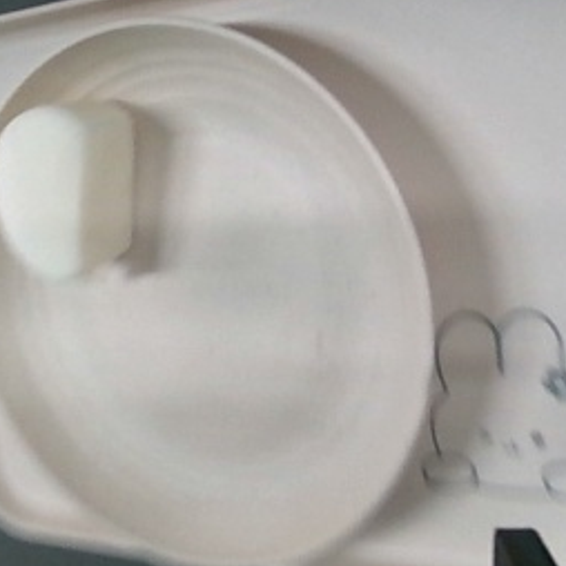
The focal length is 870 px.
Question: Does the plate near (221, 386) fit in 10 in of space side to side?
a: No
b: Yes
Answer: b

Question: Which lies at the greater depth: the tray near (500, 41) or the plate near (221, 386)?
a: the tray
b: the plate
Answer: b

